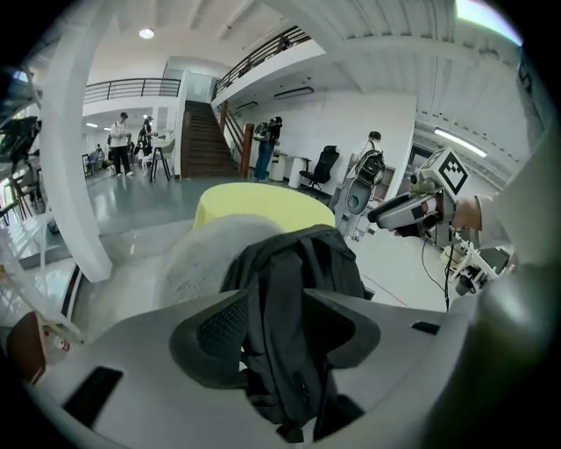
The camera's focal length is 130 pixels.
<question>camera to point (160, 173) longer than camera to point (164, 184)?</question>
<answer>Yes.</answer>
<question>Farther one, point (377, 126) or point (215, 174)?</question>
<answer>Point (215, 174).</answer>
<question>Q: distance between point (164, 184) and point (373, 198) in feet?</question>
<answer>12.4 feet.</answer>
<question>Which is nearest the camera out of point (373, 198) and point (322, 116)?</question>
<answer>Point (373, 198).</answer>
